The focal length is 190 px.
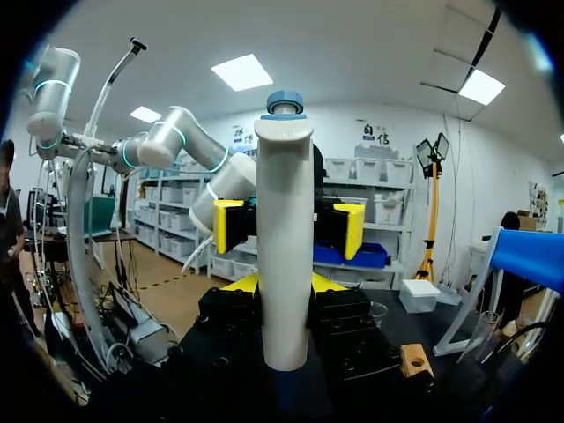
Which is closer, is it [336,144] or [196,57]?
[196,57]

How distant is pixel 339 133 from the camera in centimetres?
230.9

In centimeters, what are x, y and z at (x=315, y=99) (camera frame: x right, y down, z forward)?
(43.6, -154.9, 236.9)

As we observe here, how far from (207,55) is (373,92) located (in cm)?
210.9

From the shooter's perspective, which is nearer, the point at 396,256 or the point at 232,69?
the point at 232,69

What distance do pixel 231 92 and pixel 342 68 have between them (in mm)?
1625

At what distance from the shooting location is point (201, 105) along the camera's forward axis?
2.637 metres

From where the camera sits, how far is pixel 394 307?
0.432 metres

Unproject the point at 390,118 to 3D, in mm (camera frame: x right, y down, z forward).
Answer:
(1450, -1204, 2071)

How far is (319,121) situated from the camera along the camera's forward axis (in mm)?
2408

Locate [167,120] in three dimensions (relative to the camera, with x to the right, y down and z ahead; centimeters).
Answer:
(-33.2, -24.1, 40.7)

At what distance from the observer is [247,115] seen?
2.822m

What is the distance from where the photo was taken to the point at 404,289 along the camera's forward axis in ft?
1.511

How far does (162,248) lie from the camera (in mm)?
2684

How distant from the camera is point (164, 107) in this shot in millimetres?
2557

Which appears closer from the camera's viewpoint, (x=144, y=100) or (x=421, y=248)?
(x=421, y=248)

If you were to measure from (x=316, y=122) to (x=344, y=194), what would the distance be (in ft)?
3.650

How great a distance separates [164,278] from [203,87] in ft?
8.848

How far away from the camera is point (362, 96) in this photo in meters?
2.075

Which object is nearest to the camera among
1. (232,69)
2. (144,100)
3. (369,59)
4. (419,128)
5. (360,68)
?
(369,59)

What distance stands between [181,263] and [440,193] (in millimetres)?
3878

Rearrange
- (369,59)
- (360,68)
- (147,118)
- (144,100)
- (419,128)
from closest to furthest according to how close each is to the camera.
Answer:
(369,59)
(360,68)
(419,128)
(144,100)
(147,118)

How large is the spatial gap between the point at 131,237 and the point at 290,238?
4.600ft
